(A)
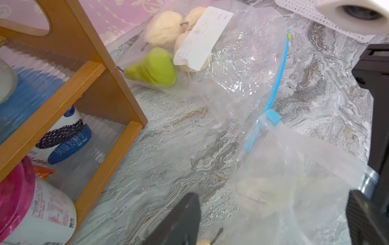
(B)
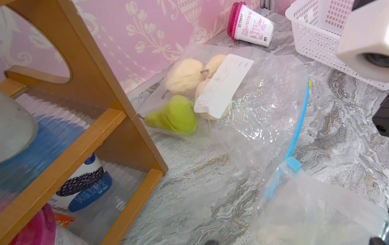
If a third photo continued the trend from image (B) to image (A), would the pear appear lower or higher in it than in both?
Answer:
higher
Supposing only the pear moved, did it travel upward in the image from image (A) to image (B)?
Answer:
no
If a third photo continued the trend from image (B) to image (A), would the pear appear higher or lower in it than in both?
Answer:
higher
